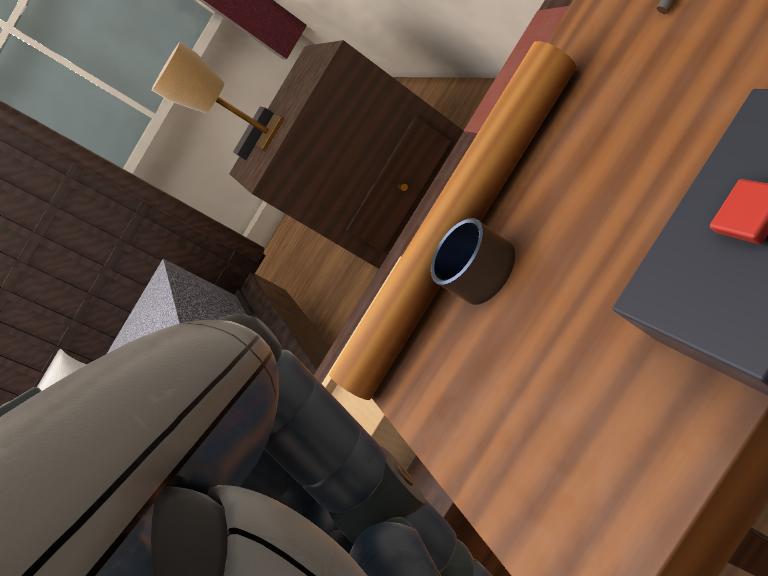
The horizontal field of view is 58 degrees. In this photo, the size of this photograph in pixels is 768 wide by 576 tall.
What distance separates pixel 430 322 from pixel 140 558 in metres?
0.538

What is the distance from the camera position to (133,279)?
2.708 m

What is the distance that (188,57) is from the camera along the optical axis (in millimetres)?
2196

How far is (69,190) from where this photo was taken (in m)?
2.538

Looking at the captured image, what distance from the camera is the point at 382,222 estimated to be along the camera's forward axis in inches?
95.02

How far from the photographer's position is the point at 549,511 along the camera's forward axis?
404 millimetres

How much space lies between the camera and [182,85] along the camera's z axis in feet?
7.210

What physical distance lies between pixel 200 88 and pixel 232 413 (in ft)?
7.530

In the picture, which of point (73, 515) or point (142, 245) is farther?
point (142, 245)

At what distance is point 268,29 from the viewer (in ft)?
11.412

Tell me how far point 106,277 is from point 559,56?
2.414 meters

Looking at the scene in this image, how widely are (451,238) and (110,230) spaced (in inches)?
91.70

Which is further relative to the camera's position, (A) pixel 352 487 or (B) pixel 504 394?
(B) pixel 504 394

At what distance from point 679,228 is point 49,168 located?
2.549 m

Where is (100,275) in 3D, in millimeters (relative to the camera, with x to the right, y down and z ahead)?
(-1082, -48, 2657)

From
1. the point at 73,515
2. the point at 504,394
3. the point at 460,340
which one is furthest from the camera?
the point at 460,340

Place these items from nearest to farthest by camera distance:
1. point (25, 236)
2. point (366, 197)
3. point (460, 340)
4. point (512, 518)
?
1. point (512, 518)
2. point (460, 340)
3. point (366, 197)
4. point (25, 236)

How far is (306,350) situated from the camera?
2058mm

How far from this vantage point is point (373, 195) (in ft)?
7.791

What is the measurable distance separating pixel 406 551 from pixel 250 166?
240.9 cm

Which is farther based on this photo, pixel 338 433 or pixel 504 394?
pixel 504 394

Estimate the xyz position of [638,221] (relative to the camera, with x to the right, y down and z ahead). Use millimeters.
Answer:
(167, -44, 456)

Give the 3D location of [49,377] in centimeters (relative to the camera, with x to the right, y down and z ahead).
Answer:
(-114.4, 30.6, 238.1)
